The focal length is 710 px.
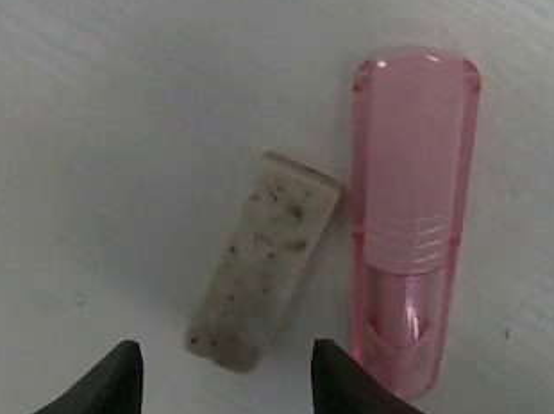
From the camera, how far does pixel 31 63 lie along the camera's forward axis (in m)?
0.173

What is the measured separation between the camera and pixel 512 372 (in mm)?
178

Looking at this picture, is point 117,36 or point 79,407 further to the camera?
point 117,36

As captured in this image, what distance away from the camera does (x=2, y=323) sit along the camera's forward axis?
19.4cm

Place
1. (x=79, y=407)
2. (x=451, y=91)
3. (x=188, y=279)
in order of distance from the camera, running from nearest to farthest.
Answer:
(x=79, y=407) → (x=451, y=91) → (x=188, y=279)

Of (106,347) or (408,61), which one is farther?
(106,347)

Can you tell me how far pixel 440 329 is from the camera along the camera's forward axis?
169mm

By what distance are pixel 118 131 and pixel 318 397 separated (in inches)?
3.19

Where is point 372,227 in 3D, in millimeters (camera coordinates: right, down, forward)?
(22, 5, 164)

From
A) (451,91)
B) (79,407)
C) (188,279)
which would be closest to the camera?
(79,407)

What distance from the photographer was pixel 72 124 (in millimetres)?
175

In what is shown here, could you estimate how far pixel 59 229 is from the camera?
18.4 centimetres

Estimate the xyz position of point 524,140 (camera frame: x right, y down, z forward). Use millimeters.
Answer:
(55, -15, 163)

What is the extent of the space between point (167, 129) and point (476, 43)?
0.074 metres

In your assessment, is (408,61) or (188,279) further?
(188,279)

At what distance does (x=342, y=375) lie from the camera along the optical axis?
0.405 ft

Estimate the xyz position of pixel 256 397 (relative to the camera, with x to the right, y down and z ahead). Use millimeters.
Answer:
(-6, 52, 189)

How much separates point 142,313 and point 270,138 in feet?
0.195

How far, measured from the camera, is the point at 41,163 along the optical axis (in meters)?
0.179

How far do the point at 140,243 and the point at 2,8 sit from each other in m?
0.067

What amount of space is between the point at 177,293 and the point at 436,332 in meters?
0.067

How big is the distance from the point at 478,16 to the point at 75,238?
4.39 inches

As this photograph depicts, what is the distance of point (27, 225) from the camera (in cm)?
18.5
